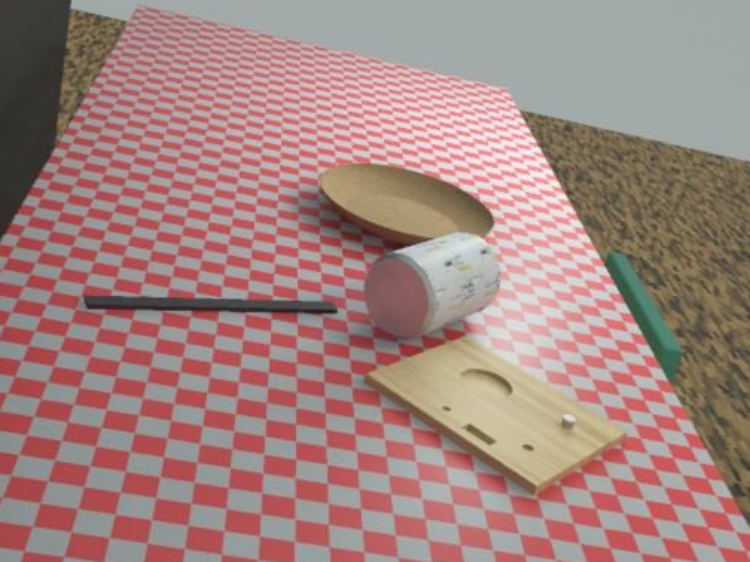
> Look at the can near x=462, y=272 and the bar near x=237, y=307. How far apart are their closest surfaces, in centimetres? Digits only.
2.4
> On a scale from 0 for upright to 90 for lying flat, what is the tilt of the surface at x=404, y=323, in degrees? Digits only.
0
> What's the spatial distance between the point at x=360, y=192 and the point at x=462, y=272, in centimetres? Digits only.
30.8
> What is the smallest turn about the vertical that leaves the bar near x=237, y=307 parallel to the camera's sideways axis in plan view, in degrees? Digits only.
23
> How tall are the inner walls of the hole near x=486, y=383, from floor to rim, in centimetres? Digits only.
0.5
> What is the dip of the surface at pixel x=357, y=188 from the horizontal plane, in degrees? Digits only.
25
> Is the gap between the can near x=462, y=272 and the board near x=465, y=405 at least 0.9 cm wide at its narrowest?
yes
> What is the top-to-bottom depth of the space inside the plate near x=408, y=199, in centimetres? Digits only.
2.3
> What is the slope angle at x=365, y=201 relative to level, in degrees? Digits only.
1
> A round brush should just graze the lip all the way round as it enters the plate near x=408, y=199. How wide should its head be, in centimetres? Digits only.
18.7
